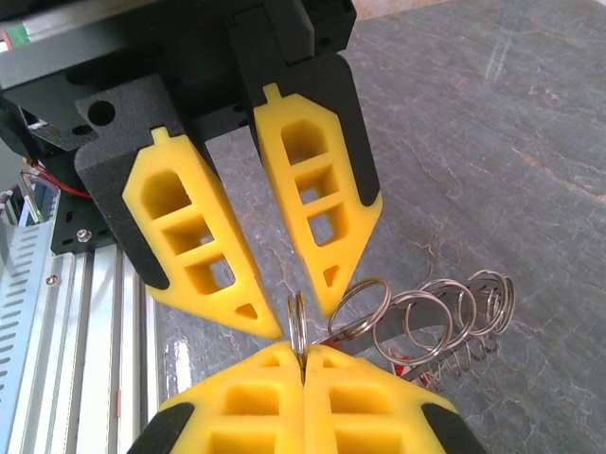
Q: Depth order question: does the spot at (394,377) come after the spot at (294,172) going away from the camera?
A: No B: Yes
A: A
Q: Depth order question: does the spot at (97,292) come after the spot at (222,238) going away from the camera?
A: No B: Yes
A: B
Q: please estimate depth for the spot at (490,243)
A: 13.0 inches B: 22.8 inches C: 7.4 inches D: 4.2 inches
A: A
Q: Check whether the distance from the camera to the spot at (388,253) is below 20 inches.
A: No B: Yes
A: B
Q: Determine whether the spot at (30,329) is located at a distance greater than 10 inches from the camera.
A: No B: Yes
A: B
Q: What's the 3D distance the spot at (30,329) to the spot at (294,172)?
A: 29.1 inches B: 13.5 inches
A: B
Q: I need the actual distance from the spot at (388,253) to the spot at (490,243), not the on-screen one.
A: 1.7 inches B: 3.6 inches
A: B
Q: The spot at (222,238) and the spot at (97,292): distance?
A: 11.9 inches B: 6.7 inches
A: A
